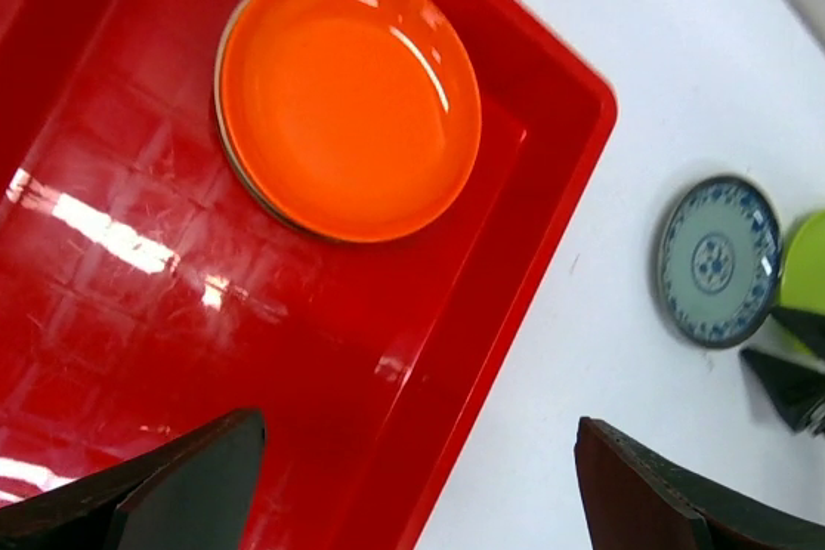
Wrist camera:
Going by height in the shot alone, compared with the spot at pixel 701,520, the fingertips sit higher.
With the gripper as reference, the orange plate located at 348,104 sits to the left.
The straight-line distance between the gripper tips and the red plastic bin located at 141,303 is 24.9 centimeters.
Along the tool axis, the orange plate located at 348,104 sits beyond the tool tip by 23.8 centimeters.
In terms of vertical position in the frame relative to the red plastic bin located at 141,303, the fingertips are further down.
